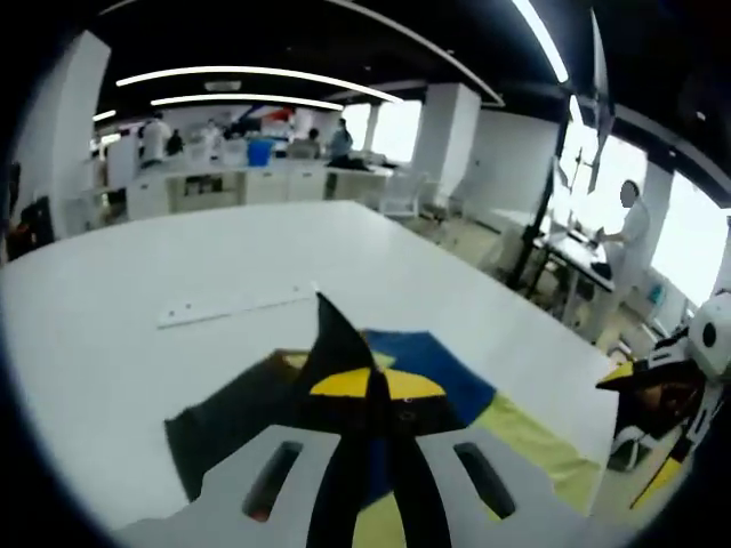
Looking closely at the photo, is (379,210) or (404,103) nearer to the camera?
(379,210)

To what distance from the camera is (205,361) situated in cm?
23.9

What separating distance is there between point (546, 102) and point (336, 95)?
478.6 centimetres

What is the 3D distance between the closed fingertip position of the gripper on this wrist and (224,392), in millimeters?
207

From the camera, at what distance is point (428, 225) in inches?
136.73

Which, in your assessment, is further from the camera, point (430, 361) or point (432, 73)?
point (432, 73)

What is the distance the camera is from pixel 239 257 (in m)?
0.469

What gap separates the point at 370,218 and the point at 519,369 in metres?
0.685

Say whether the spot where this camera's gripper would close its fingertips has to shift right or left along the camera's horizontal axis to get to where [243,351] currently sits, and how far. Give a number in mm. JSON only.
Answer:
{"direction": "left", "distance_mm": 169}

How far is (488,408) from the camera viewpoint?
9.86 inches

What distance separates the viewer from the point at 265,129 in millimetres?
4707

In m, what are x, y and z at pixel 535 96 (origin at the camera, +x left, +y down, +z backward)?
(-2.554, -2.792, -2.467)

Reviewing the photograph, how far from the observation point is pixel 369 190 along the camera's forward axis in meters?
2.648

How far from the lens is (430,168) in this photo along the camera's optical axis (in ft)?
12.313

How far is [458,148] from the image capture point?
347.2cm

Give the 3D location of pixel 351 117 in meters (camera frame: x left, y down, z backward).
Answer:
(0.616, -3.989, -5.358)

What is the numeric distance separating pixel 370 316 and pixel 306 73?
15.552 ft

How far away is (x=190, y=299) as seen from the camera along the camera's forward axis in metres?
0.322

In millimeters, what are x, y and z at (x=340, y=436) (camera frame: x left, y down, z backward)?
(11, 51, -63)

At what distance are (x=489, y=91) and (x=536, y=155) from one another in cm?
133.1

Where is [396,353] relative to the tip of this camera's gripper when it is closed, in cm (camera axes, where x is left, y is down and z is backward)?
(-3.3, 6.3, -19.7)

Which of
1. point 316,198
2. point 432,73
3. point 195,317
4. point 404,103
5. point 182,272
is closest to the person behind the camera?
point 195,317

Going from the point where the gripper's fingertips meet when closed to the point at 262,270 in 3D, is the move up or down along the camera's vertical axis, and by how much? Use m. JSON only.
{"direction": "up", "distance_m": 0.053}

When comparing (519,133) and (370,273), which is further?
(519,133)

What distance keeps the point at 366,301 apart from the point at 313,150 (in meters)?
3.451

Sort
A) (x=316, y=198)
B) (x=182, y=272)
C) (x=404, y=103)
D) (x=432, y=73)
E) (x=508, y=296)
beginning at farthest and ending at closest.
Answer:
(x=404, y=103), (x=432, y=73), (x=316, y=198), (x=508, y=296), (x=182, y=272)

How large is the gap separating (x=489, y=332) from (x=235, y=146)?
2.275m
